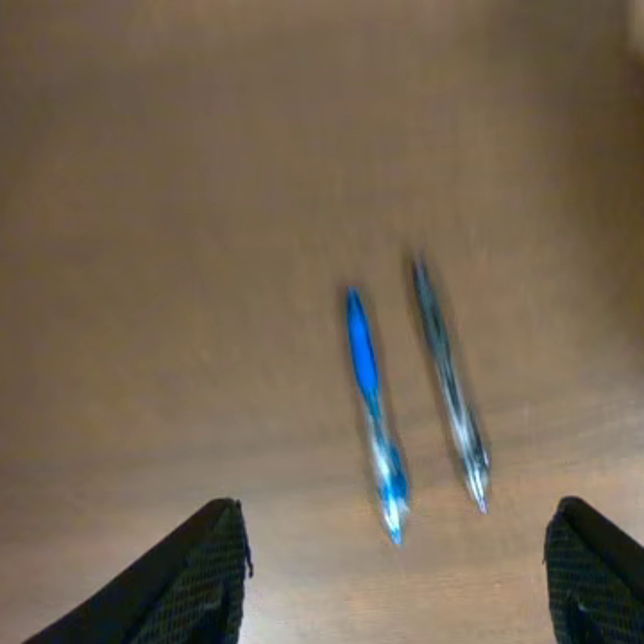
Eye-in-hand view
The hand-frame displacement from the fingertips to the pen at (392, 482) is 9 millimeters left, 156 millimeters down and 188 millimeters forward.
